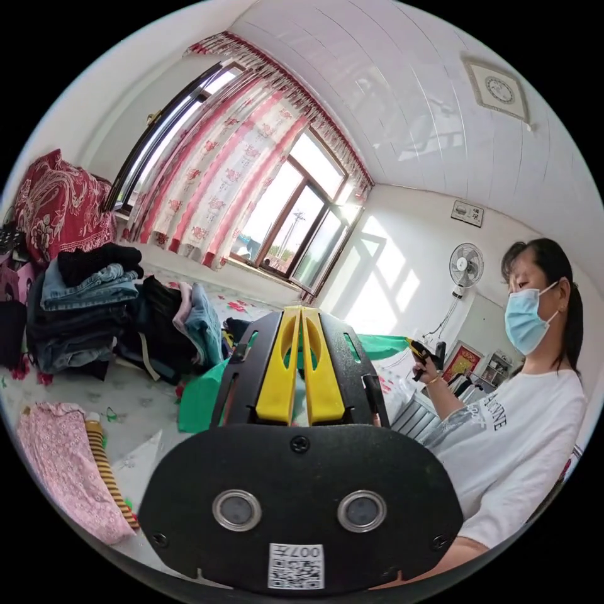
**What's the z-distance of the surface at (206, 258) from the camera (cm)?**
170 cm

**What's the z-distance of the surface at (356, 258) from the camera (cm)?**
265 cm

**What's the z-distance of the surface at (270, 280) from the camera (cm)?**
245 cm

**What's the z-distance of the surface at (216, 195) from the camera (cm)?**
147 cm

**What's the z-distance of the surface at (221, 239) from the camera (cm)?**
171 cm

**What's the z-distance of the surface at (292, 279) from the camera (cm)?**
281 cm

